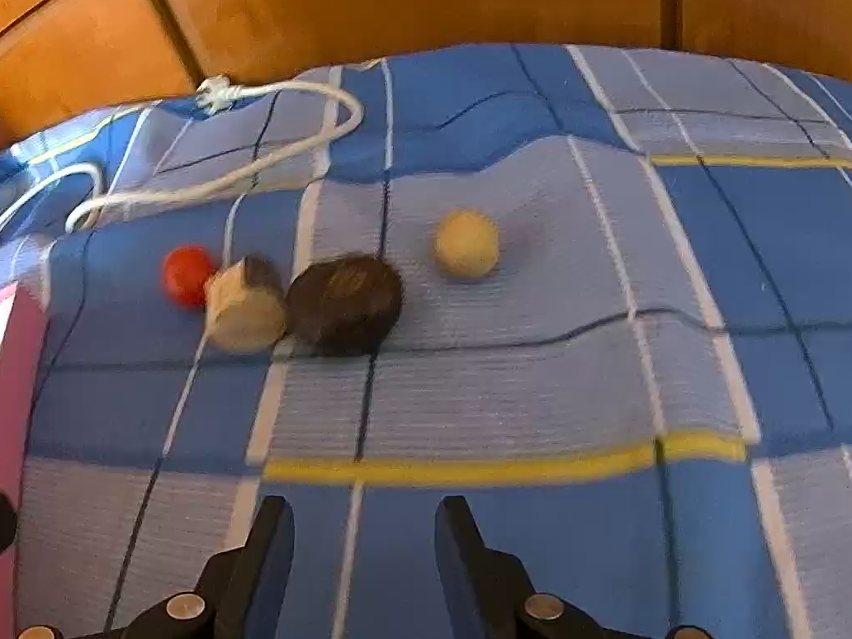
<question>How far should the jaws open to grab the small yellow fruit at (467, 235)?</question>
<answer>2.4 cm.</answer>
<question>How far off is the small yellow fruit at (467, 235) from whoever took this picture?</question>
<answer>18.0 cm.</answer>
